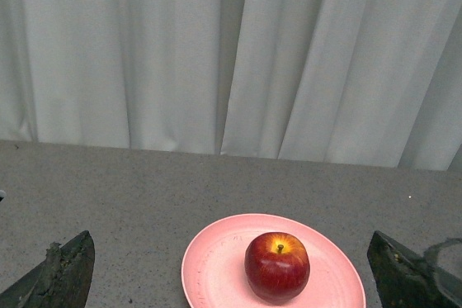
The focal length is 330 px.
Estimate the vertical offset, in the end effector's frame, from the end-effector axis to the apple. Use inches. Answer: Approximately 7.7 inches down.
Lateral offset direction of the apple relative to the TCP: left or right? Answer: Right, that's it.
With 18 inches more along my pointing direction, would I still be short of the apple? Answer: No
